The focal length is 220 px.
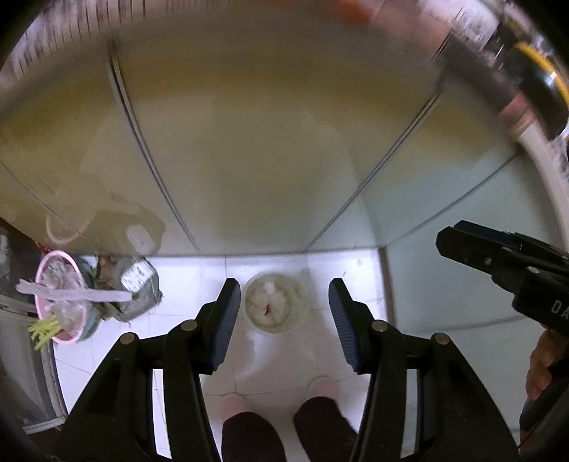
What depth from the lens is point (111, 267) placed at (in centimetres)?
57.9

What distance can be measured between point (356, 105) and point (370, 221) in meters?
0.396

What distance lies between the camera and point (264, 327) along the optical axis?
647 mm

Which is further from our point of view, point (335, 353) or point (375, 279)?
point (375, 279)

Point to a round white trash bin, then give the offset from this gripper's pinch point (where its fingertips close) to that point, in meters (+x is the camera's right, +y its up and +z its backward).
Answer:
(297,302), offset (0.040, -0.191, -0.518)

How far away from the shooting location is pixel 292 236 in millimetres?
606

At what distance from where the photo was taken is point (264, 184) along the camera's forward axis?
33.6cm

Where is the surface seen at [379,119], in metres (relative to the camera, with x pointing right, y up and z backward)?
(0.112, 0.129, -0.217)

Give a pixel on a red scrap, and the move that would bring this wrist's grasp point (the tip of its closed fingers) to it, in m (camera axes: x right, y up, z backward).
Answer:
[267, 307], offset (-0.053, -0.215, -0.539)

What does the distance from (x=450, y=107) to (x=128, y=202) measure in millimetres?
522

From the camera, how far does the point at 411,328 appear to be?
616 mm

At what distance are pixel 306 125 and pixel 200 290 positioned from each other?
64.1cm

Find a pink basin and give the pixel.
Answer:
(60, 299)

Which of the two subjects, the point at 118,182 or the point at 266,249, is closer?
the point at 118,182

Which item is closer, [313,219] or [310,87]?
[310,87]

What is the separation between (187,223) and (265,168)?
248 millimetres

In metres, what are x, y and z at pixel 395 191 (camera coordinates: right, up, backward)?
(0.223, 0.075, -0.394)

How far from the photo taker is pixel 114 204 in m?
0.320

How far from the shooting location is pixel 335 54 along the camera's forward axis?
13.8 cm

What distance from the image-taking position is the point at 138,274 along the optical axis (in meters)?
0.598

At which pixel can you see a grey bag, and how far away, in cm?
[139,288], 58.2 cm
